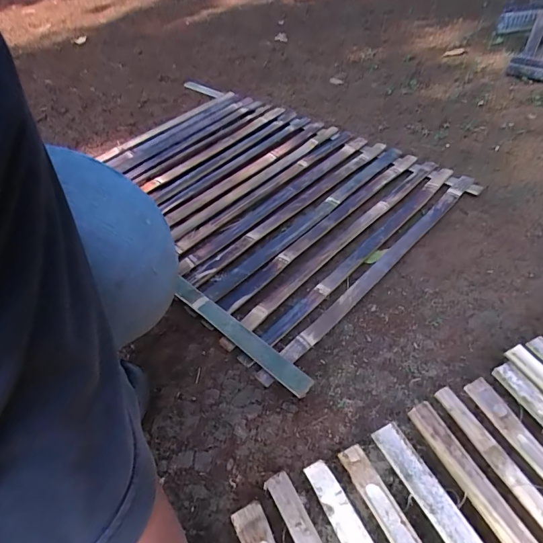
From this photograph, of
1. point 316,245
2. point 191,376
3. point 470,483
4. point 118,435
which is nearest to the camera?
point 118,435

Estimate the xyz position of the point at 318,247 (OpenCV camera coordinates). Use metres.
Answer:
(0.092, -0.046, 0.775)

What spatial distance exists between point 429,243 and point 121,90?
134.9 cm

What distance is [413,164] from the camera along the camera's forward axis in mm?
930

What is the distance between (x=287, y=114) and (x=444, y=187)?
0.545 meters

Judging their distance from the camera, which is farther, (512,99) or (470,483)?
(512,99)

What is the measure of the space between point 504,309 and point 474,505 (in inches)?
13.60

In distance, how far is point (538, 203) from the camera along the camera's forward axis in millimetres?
830

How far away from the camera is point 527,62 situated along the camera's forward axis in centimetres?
117.3

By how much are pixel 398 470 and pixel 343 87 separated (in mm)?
1285

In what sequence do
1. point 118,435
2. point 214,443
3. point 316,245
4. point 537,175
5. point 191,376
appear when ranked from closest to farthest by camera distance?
point 118,435 < point 214,443 < point 191,376 < point 316,245 < point 537,175

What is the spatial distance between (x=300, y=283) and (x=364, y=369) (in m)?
0.192

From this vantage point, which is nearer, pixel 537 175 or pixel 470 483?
pixel 470 483

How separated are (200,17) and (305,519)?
2.767m

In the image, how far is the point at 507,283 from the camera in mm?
691

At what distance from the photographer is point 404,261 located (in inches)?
28.87

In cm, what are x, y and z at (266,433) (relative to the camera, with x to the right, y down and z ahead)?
(-0.7, 22.0, 53.8)

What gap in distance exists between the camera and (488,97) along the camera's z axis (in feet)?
3.763

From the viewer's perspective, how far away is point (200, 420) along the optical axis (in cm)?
55.7

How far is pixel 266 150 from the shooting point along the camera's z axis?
1024mm

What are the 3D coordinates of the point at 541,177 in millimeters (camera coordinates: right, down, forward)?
(600, -208, 884)

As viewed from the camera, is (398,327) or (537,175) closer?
(398,327)

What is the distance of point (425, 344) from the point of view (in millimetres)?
621
